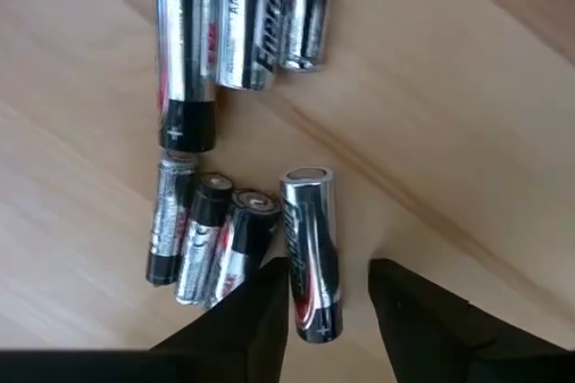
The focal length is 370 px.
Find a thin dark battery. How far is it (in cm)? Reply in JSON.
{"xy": [178, 164], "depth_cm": 9.8}
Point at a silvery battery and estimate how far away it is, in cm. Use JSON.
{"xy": [249, 22], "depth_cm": 7.8}
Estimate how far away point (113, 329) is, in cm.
14.1
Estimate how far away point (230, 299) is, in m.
0.075
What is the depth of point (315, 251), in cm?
9.5
